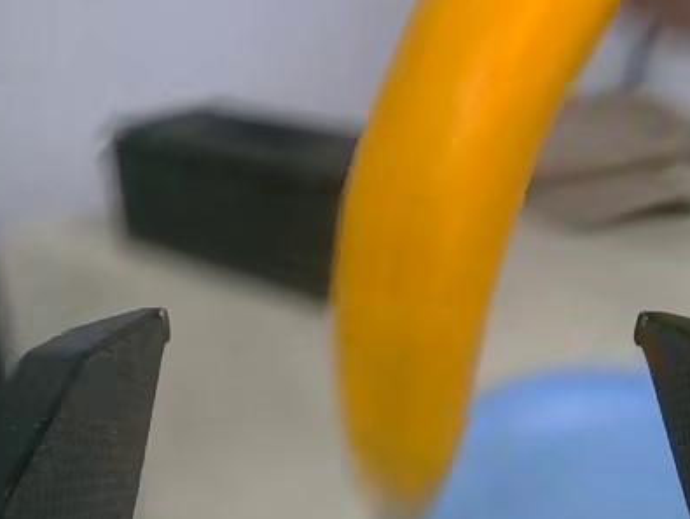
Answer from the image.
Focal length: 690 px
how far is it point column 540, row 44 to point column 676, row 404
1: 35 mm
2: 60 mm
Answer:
2
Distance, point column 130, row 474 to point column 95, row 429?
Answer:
13 mm.
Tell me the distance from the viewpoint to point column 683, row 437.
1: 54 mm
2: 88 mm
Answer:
2
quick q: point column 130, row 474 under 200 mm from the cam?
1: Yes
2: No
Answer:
1
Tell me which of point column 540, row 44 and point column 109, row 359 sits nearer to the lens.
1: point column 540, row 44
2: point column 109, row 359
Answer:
2
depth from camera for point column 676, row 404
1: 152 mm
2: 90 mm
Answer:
2
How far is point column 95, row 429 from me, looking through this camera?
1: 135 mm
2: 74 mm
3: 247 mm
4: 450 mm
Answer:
2
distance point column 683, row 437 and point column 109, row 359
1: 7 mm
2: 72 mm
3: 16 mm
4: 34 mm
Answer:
2
